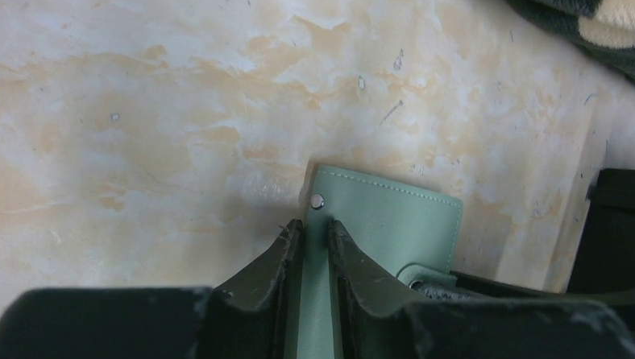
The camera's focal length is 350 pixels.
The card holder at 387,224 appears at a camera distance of 16 centimetres.
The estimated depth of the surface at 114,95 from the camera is 12 centimetres.
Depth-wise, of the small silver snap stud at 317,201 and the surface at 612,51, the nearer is the small silver snap stud at 317,201.
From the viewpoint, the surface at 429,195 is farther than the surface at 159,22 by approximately 5 centimetres.
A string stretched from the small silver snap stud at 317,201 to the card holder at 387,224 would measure 4 centimetres.
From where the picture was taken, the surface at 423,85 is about 18 centimetres away.
